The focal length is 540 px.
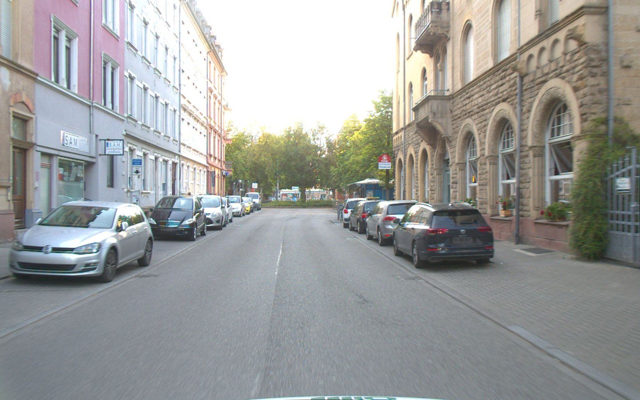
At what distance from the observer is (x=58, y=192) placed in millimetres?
19226

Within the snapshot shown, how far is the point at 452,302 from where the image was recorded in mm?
8545

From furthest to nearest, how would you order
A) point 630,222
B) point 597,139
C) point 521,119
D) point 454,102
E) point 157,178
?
point 157,178, point 454,102, point 521,119, point 597,139, point 630,222

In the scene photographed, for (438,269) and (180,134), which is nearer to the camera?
(438,269)

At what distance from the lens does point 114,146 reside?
2292 centimetres

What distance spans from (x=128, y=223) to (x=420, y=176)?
19274mm

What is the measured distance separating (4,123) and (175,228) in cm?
618

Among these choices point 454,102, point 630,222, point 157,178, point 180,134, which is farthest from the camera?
point 180,134

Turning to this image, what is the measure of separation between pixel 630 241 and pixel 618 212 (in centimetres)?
82

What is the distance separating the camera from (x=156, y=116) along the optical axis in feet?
111

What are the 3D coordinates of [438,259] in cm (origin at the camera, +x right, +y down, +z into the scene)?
(251, 134, 1200)

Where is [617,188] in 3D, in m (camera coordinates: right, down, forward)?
(6.27, -0.16, 11.53)

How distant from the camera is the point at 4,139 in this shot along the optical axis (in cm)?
1554

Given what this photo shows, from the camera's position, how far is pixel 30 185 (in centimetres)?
1720

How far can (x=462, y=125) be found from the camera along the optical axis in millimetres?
21035

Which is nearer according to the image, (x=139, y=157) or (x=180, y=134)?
(x=139, y=157)

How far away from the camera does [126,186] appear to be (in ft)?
87.1

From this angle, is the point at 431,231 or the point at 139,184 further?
the point at 139,184

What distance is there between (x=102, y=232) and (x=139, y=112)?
67.1 feet

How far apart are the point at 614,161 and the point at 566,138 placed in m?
2.44

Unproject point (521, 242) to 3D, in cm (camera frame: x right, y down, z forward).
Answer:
(565, 126, 1549)

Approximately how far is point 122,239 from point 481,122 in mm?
13008

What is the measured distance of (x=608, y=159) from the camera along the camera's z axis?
38.3 feet
